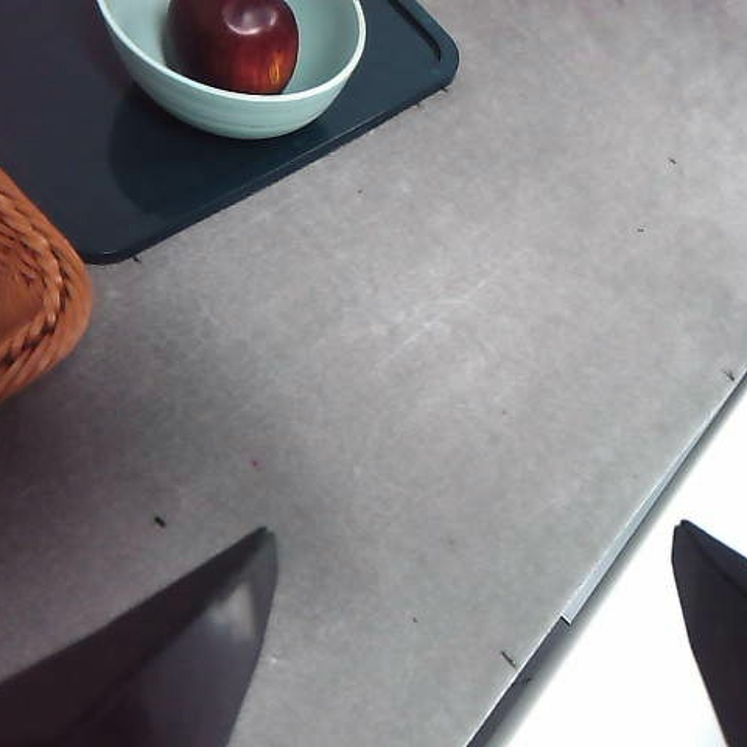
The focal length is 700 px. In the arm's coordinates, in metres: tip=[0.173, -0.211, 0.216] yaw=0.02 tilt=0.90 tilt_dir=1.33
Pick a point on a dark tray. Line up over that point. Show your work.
Dark tray: at (120, 175)
Where the gripper would land: (331, 671)
Error right in the picture: about -0.121 m
Error up in the picture: about 0.211 m
Picture right, in the arm's axes = (cos(yaw), sin(yaw)) = (cos(0.02), sin(0.02)) = (1.000, 0.020)
Picture up, in the arm's axes = (-sin(yaw), cos(yaw)) = (-0.020, 1.000)
Move = error right * picture right + error up * picture up = -0.121 * (1.000, 0.020) + 0.211 * (-0.020, 1.000) = (-0.125, 0.209) m
Target = tip + move = (0.173, -0.211) + (-0.125, 0.209) = (0.048, -0.002) m
Length of the move = sqrt((-0.125)^2 + 0.209^2) = 0.244 m
Lined up before moving (within 0.02 m)? 0.244 >= 0.02, so no
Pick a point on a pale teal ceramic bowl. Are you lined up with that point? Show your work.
Pale teal ceramic bowl: at (332, 24)
Where the gripper would land: (331, 671)
Error right in the picture: about -0.036 m
Error up in the picture: about 0.304 m
Picture right, in the arm's axes = (cos(yaw), sin(yaw)) = (cos(0.02), sin(0.02)) = (1.000, 0.020)
Picture up, in the arm's axes = (-sin(yaw), cos(yaw)) = (-0.020, 1.000)
Move = error right * picture right + error up * picture up = -0.036 * (1.000, 0.020) + 0.304 * (-0.020, 1.000) = (-0.042, 0.303) m
Target = tip + move = (0.173, -0.211) + (-0.042, 0.303) = (0.131, 0.092) m
Length of the move = sqrt((-0.042)^2 + 0.303^2) = 0.306 m
Lined up (within 0.02 m)? 0.306 >= 0.02, so no
